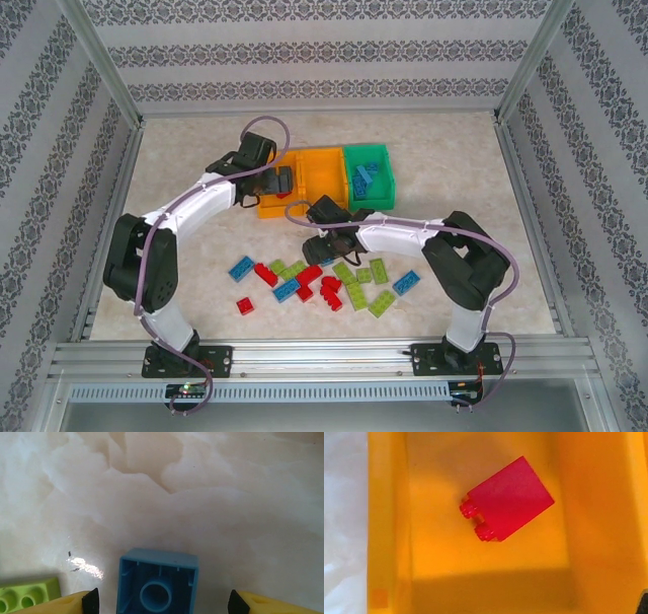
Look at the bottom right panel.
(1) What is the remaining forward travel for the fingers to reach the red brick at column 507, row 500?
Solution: Approximately 88 millimeters.
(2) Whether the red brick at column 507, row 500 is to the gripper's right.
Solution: Yes.
